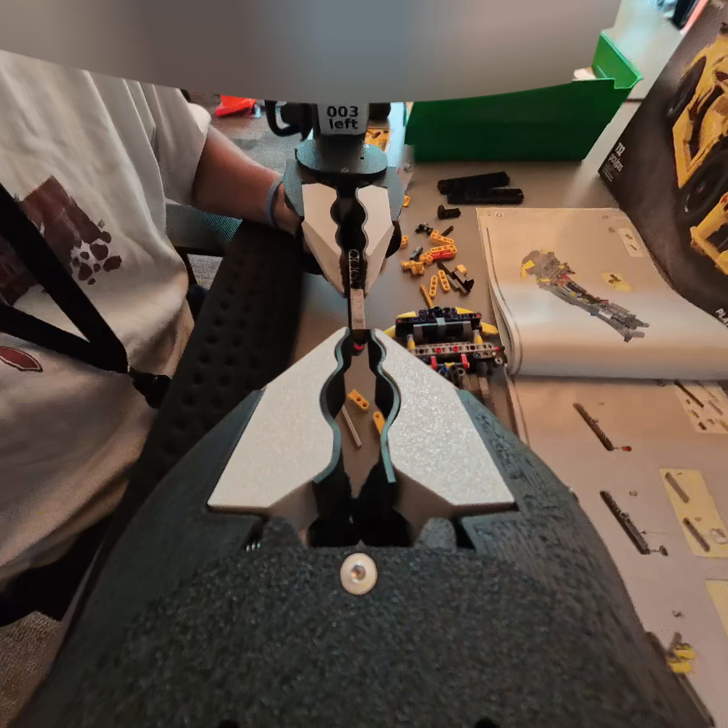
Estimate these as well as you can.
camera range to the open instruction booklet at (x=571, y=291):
34 centimeters
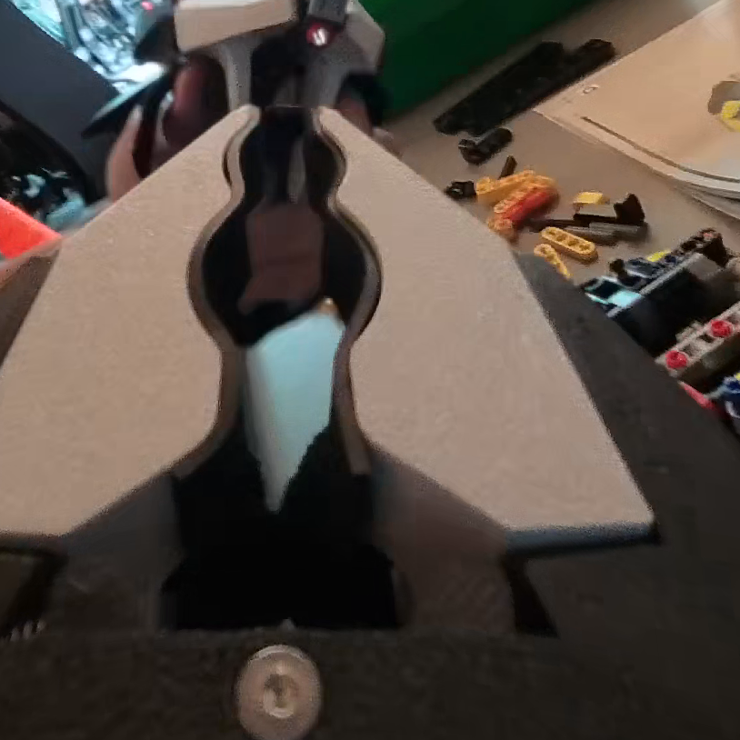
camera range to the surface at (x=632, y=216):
32 centimeters
